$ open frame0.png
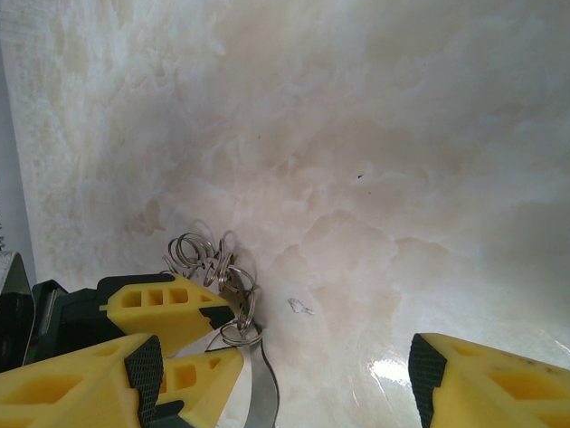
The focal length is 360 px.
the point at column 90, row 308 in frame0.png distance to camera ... 174 millimeters
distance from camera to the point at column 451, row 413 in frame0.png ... 72 millimeters
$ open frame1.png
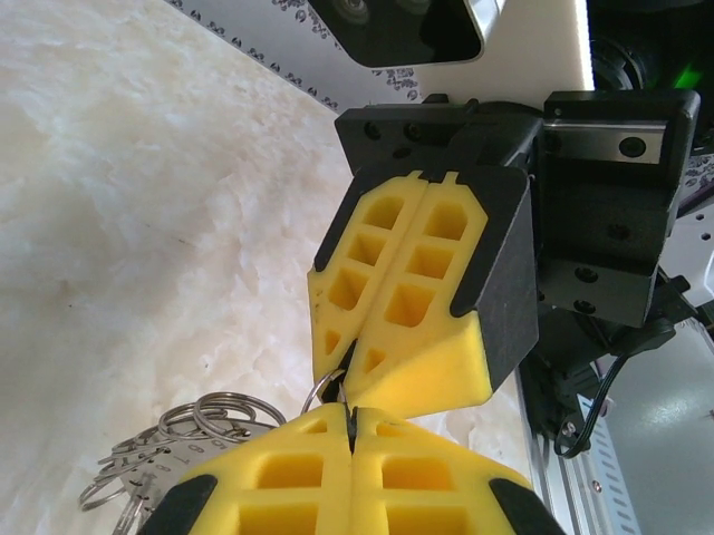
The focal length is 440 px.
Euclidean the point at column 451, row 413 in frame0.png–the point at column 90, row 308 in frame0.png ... 166 millimeters
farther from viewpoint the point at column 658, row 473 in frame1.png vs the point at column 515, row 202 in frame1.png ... the point at column 658, row 473 in frame1.png
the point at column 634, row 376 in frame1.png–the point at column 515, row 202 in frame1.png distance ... 579 millimeters
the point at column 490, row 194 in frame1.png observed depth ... 105 millimeters
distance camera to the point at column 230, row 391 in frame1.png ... 256 millimeters
